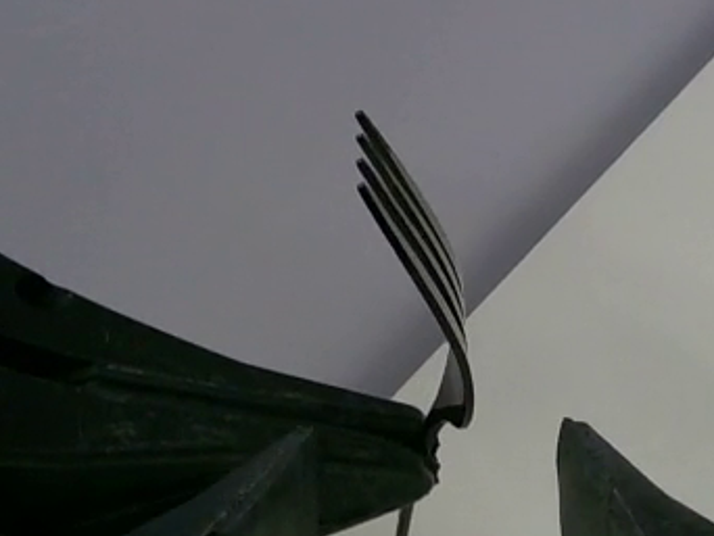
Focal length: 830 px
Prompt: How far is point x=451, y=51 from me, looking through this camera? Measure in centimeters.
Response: 56.0 centimeters

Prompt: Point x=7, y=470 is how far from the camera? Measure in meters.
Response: 0.148 meters

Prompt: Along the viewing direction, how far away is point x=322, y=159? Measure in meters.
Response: 0.556 meters

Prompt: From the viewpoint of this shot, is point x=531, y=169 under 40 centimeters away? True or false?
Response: False

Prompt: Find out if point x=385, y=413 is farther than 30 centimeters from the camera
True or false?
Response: False

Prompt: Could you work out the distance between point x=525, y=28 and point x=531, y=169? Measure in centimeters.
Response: 10.2 centimeters

